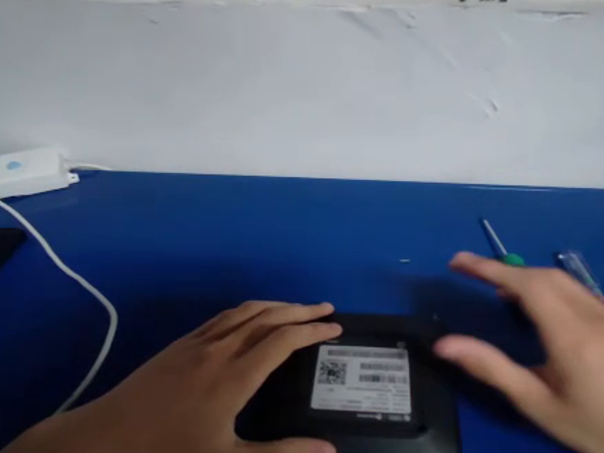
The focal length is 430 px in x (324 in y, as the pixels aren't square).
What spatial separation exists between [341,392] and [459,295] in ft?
0.40

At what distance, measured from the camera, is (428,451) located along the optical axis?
0.797ft

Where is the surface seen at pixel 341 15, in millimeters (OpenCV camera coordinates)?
(32, -231, 333)

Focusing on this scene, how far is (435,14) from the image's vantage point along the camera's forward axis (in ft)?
1.04

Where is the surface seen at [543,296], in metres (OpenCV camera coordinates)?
(0.118, 0.045, 0.204)

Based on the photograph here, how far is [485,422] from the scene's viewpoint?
25.2 cm

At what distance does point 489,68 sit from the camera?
0.35 m

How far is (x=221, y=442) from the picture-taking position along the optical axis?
23.7 cm

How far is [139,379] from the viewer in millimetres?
261

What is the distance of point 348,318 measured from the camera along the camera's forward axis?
309mm

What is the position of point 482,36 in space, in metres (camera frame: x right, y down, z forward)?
(0.153, -0.213, 0.330)

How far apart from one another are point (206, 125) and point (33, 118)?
7.58 inches

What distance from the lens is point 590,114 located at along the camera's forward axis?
0.39 meters

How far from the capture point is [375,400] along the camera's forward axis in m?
0.26
